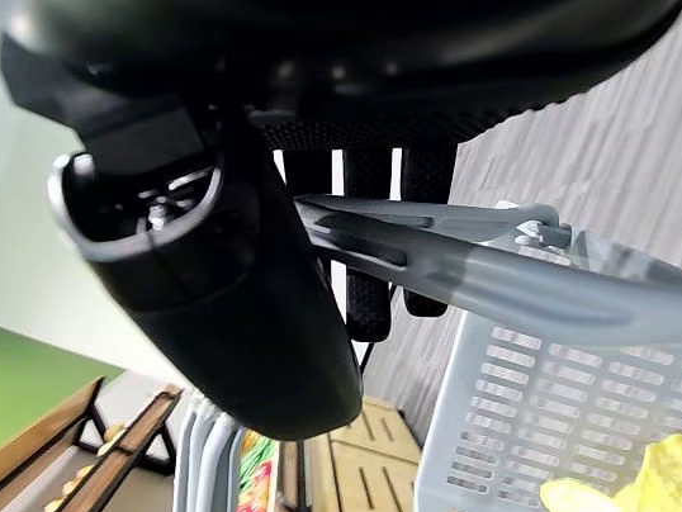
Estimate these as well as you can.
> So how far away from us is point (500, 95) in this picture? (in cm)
Depth: 6.7 centimetres.
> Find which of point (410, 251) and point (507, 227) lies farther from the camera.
Point (507, 227) is farther.
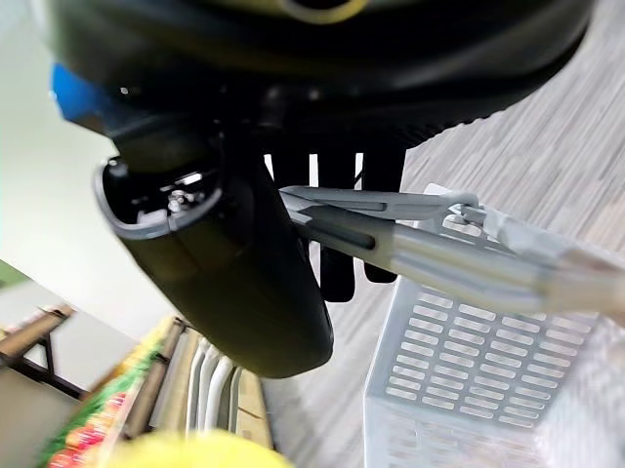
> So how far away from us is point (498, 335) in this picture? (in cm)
Depth: 26.6 centimetres.
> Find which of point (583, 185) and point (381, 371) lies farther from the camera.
Point (583, 185) is farther.
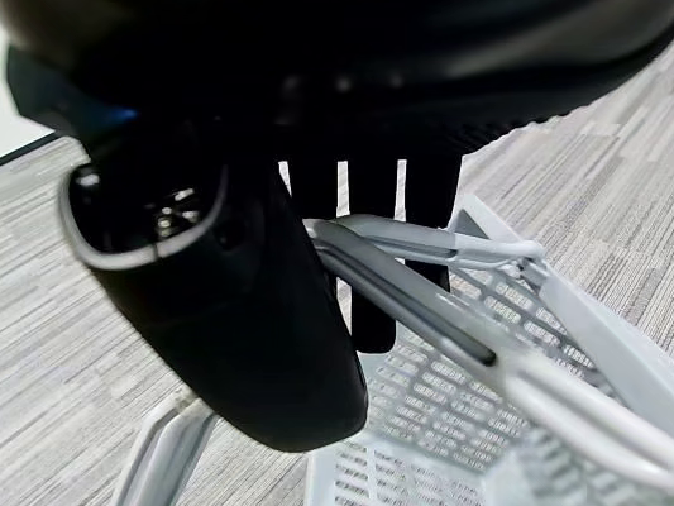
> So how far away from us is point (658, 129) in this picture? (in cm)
Depth: 116.1 centimetres.
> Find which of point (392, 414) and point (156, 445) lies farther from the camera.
Point (392, 414) is farther.
